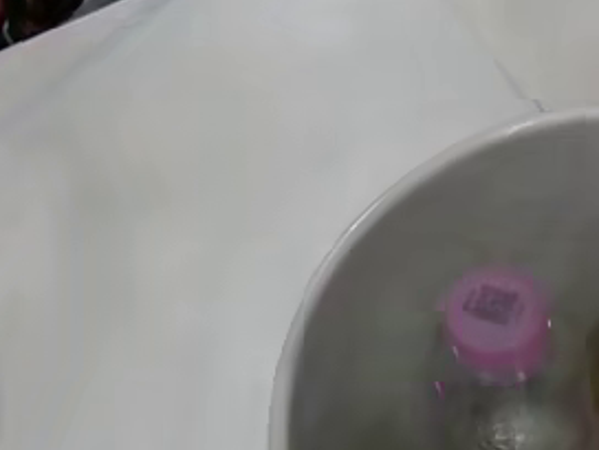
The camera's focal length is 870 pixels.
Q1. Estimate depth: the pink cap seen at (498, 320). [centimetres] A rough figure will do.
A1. 27

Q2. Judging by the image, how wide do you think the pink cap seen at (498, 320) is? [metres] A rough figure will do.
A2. 0.03

